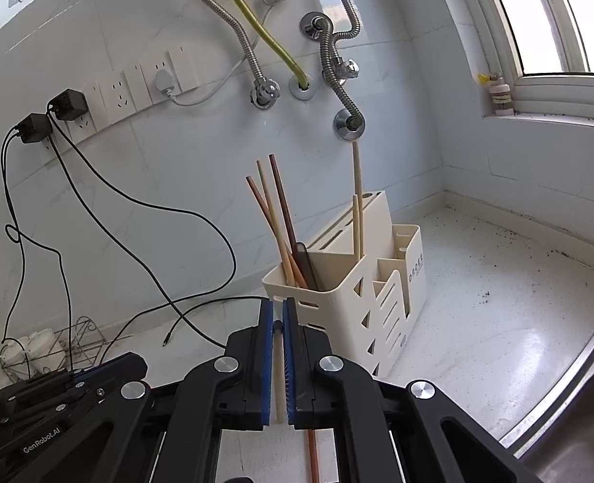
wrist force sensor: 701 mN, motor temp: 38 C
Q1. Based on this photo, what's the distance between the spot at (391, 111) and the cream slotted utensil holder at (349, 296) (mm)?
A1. 476 mm

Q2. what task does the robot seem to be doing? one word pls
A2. Tidying

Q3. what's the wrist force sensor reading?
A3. The wrist force sensor reads 701 mN.

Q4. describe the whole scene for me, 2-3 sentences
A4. A cream utensil holder with several wooden sticks in it stands on a white counter against a light tiled wall. Sockets with black plugs and cables are on the wall at the left, with metal hoses and a yellow pipe above the holder. A window is at the upper right and a metal edge, possibly a sink, is at the lower right.

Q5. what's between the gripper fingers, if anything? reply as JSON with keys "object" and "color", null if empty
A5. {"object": "thin stick, looks like a chopstick", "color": "light wood"}

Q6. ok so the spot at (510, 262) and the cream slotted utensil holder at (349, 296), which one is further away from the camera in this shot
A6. the spot at (510, 262)

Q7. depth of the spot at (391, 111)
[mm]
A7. 550 mm

